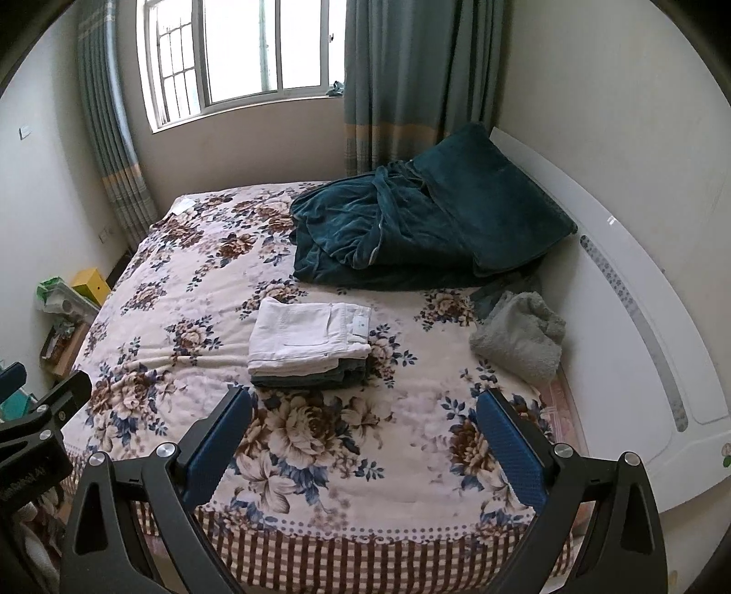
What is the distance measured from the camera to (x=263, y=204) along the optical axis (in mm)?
1276

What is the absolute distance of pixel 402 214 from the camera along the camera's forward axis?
2.990 ft

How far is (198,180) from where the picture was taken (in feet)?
5.308

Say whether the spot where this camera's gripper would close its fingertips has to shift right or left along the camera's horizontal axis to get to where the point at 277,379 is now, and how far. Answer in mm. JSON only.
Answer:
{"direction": "left", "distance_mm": 215}

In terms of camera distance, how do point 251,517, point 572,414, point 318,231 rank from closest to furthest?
point 251,517
point 572,414
point 318,231

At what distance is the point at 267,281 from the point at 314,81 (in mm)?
1402

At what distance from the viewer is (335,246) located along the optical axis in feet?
3.017

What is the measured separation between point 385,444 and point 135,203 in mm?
2361

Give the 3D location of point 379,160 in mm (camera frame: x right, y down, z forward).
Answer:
(91, -871, 1477)

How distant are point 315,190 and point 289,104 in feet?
2.387

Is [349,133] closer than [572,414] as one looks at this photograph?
No

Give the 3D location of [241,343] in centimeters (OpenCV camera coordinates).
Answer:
(-35.9, 9.9, 76.3)

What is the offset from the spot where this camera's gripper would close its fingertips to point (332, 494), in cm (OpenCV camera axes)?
(-7.1, 37.2, 39.3)

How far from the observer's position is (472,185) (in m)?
0.886

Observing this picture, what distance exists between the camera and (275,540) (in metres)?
0.434

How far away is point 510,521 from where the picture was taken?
1.500 ft

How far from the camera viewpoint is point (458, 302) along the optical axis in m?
0.877

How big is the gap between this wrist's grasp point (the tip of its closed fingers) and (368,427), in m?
0.551

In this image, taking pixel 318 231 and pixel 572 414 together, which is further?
pixel 318 231

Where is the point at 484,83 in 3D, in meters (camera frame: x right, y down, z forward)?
(0.655, -1.219, 1.044)

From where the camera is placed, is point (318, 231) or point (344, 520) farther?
point (318, 231)

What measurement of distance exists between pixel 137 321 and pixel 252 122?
1322mm

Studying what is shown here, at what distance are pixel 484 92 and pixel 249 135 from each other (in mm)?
1414

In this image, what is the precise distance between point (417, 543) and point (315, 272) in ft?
2.757

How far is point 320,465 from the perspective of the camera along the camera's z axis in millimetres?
562

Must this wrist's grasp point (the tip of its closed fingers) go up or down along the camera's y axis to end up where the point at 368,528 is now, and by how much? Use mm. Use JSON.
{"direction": "down", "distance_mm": 439}

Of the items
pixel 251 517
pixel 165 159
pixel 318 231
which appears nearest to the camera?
pixel 251 517
